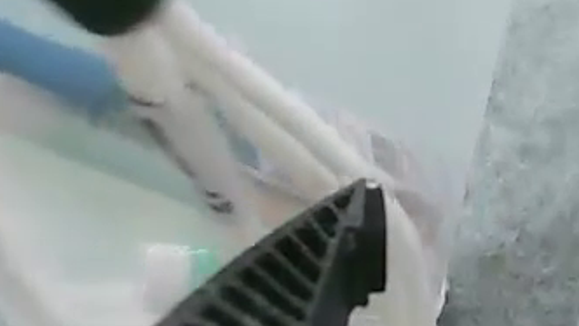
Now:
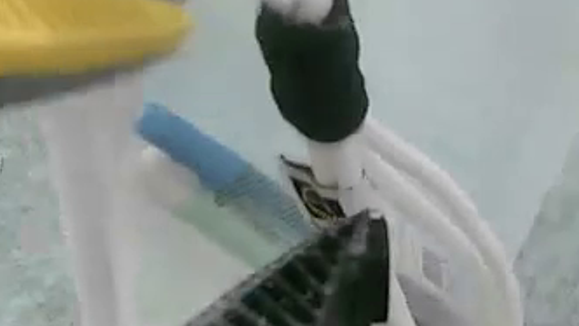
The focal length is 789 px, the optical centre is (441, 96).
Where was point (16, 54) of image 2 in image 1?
out of view
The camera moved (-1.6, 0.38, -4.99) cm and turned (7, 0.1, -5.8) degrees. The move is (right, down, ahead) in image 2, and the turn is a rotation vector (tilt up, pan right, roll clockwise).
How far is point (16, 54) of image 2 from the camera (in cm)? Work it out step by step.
Match in image 1: out of view, so can't triangulate
Depth by eye ~ 12.4 cm
